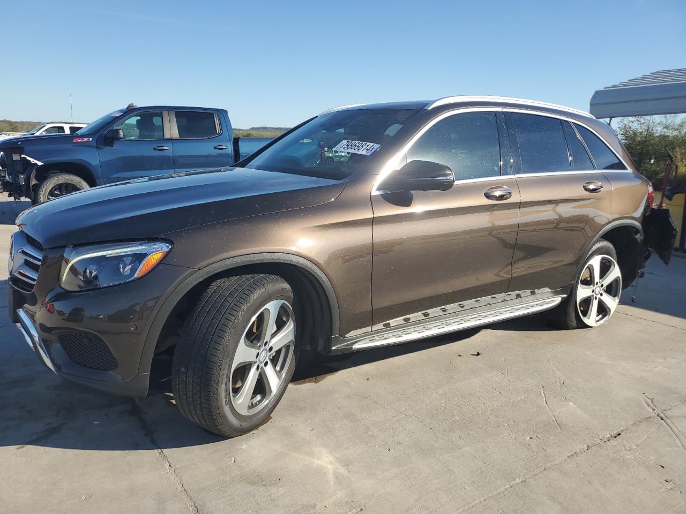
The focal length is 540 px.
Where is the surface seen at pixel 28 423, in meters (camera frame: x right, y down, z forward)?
(-1.61, 0.85, 2.77)

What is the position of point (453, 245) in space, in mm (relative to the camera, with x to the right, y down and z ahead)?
(665, -70, 3271)

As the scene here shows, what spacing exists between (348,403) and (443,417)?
55cm

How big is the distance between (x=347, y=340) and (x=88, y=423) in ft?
4.63

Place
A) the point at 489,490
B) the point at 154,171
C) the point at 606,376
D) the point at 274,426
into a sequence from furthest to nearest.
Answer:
the point at 154,171 → the point at 606,376 → the point at 274,426 → the point at 489,490

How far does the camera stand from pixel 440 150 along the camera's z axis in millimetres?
3355

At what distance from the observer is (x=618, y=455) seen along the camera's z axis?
2.73 meters

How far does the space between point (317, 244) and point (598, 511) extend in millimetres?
1728

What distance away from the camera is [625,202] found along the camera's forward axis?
440cm

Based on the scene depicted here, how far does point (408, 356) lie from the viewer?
3.85m

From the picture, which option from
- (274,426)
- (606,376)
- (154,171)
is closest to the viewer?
(274,426)

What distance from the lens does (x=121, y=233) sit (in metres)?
2.38

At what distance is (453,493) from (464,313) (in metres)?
1.34

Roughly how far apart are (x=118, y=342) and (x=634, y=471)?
2.47 meters

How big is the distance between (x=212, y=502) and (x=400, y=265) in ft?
5.03

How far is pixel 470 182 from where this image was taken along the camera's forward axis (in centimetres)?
343

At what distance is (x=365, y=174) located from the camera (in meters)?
3.04

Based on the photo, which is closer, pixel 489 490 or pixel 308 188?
pixel 489 490

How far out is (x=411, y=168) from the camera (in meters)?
3.04

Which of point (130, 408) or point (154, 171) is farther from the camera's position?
point (154, 171)

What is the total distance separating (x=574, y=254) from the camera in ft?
13.4

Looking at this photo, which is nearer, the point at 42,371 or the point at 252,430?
the point at 252,430

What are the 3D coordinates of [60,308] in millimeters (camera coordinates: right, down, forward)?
(-1224, 224, 2350)
